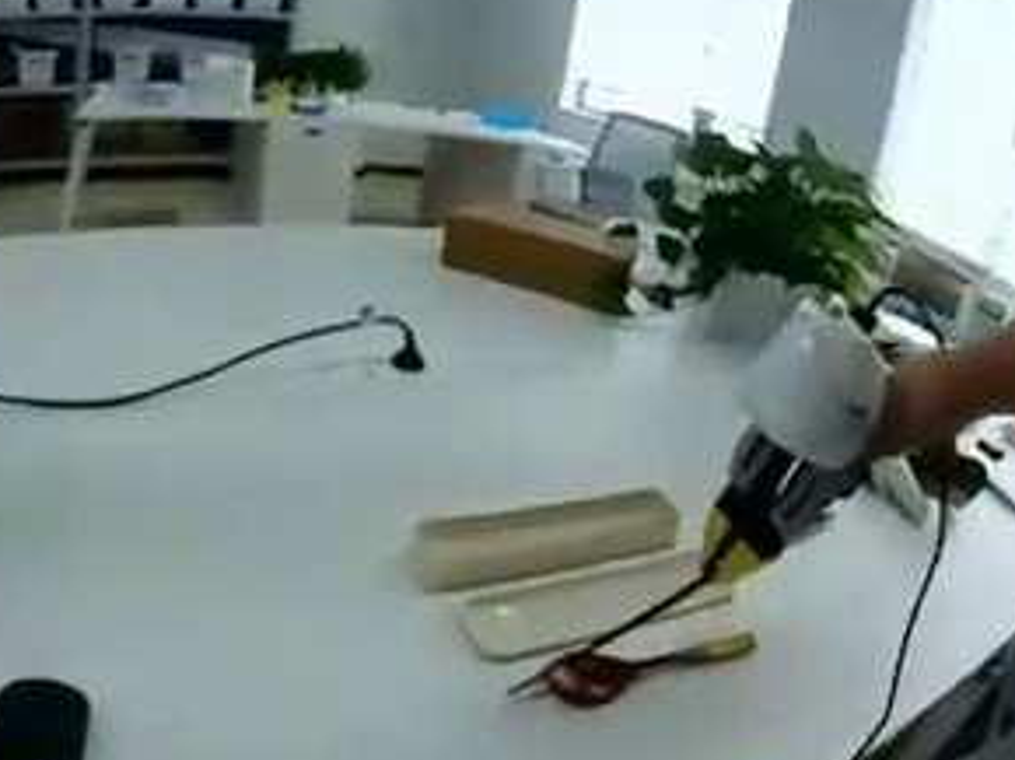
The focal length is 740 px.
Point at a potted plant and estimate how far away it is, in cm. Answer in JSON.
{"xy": [768, 225], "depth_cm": 105.7}
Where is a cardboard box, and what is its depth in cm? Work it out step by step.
Location: (509, 243)
Opposite edges: (445, 224), (626, 278)
Size in the image = √((626 - 445)² + (278 - 224)²) = 189 px
Physical size ≈ 30.4 cm
Distance = focal length · physical size / size in the image = 740 · 30.4 / 189 = 119.0 cm
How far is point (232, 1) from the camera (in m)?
4.768
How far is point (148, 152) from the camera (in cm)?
473.5
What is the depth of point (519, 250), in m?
1.145
